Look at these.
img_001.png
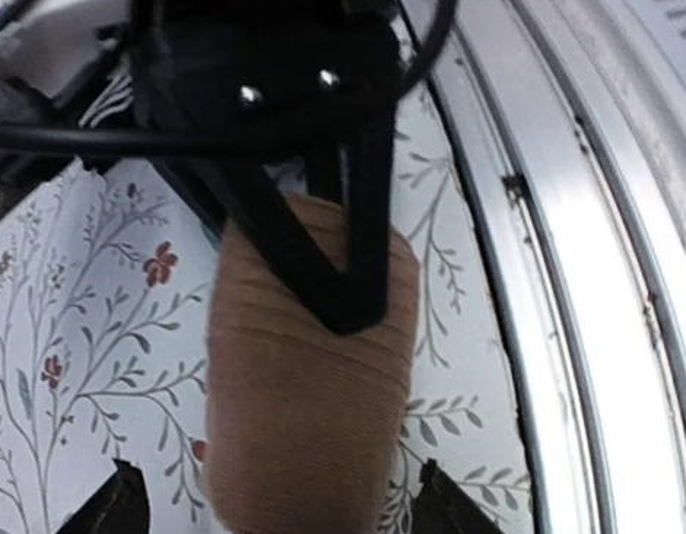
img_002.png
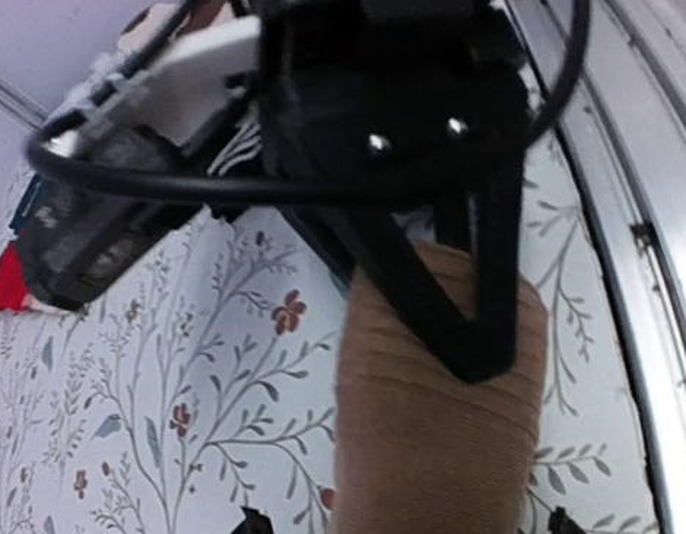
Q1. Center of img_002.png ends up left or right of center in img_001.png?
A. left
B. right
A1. A

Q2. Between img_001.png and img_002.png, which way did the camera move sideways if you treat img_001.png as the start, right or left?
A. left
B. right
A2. A

